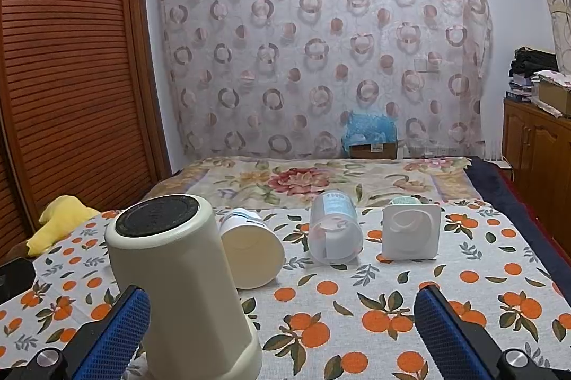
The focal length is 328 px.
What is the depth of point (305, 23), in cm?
195.5
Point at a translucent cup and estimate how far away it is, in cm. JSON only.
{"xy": [333, 227], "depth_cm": 33.8}
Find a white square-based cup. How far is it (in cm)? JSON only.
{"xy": [411, 231], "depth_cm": 32.7}
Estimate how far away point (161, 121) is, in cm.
225.3
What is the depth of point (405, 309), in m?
0.267
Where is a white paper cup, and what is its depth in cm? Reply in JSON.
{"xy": [251, 255], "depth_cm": 31.3}
